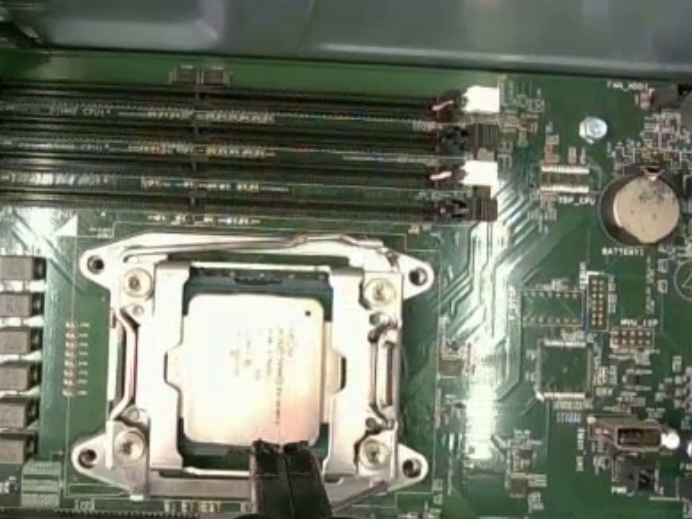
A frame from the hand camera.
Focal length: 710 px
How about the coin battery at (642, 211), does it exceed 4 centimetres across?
No.
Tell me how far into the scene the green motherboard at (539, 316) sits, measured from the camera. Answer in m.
0.212 metres.
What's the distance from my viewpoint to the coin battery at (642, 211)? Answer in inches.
8.2 inches.
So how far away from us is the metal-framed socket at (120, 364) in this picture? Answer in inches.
8.0 inches.
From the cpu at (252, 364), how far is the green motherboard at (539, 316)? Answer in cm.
8.8 centimetres.
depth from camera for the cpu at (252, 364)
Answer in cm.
20.2 centimetres.
